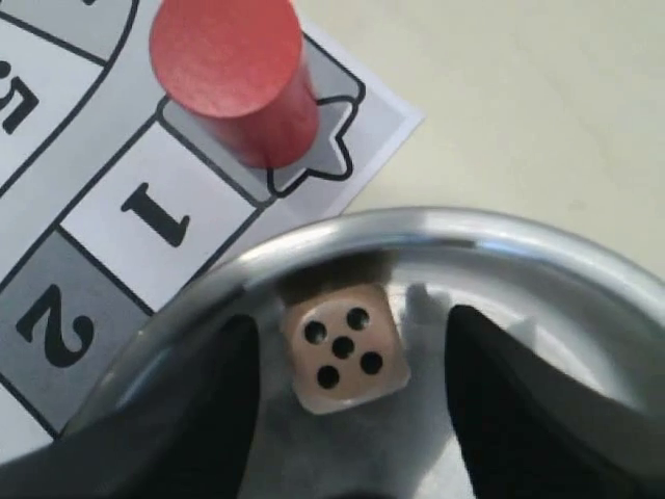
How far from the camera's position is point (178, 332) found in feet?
0.391

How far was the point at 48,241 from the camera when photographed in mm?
165

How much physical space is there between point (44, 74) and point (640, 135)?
194mm

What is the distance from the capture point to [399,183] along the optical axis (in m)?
0.164

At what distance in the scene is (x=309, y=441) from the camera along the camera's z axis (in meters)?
0.157

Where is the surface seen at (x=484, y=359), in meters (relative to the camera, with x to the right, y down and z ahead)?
(0.028, 0.023, 0.093)

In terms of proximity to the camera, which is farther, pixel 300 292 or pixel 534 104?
pixel 534 104

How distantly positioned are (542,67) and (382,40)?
52 millimetres

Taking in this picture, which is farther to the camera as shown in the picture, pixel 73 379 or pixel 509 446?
pixel 73 379

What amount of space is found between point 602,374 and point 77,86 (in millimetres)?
187

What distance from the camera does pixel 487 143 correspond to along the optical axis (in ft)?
0.540

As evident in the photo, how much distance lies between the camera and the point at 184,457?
0.068m

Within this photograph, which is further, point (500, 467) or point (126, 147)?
point (126, 147)

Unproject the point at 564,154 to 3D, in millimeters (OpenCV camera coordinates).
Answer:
(74, -24, 164)

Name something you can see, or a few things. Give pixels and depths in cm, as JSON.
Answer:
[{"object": "metal bowl", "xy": [436, 234], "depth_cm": 12.1}, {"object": "die", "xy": [343, 352], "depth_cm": 13.2}]

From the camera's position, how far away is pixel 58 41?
0.171 meters

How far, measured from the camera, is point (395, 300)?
0.158 metres
